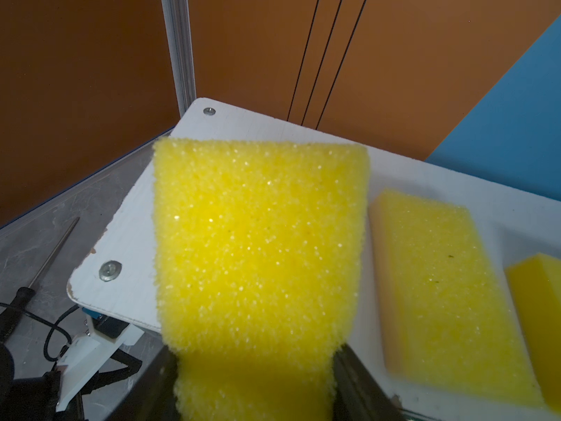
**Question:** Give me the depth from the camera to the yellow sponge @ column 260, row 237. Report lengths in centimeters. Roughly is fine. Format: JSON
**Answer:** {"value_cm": 7}

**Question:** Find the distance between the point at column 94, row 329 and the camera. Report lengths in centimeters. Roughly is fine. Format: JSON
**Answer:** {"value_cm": 22}

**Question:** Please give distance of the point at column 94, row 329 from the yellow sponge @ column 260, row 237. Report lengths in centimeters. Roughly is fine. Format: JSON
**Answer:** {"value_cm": 25}

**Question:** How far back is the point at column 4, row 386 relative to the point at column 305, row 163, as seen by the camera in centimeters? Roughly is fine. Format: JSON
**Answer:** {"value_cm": 7}

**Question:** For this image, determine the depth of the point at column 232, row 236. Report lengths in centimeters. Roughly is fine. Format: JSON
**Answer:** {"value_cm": 7}

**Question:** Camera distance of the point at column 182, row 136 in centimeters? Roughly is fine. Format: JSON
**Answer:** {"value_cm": 20}

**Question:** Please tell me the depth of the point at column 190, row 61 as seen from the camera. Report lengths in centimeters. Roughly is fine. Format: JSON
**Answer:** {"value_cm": 62}

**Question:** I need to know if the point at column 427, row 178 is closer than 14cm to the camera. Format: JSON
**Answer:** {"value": false}

